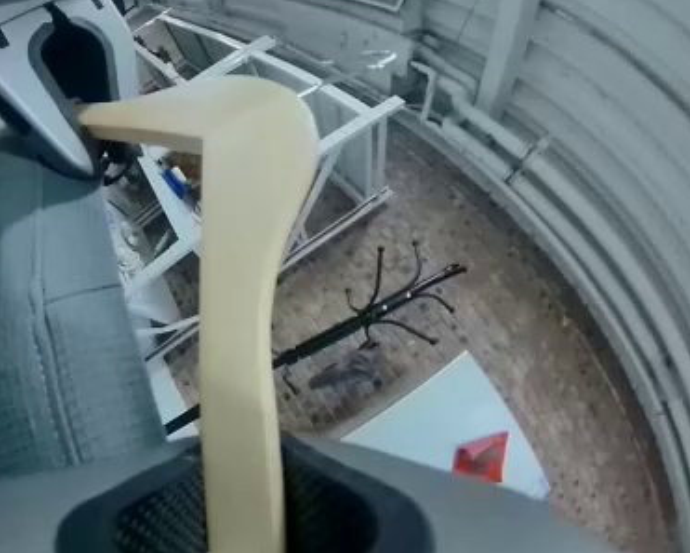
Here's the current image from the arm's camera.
The estimated depth of the spot at (181, 334) from the camera is one hundred thirty-five centimetres.
A string stretched from the spot at (211, 408) to the spot at (155, 229) would measure two hundred two centimetres.
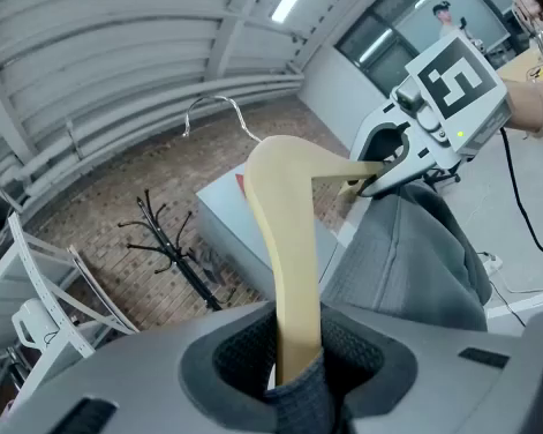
The estimated depth of the spot at (339, 60) from the camera is two hundred twenty-one centimetres.
A string stretched from the spot at (339, 60) to the spot at (246, 284) would measure three hundred fifty-seven centimetres.
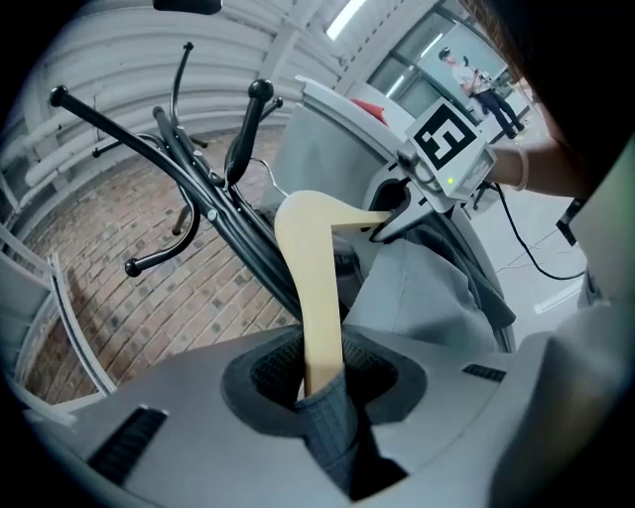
The estimated depth of the spot at (201, 310) from the camera is forty-four centimetres.
A string stretched from the spot at (441, 209) to the spot at (238, 288) would measure sixty-four centimetres.
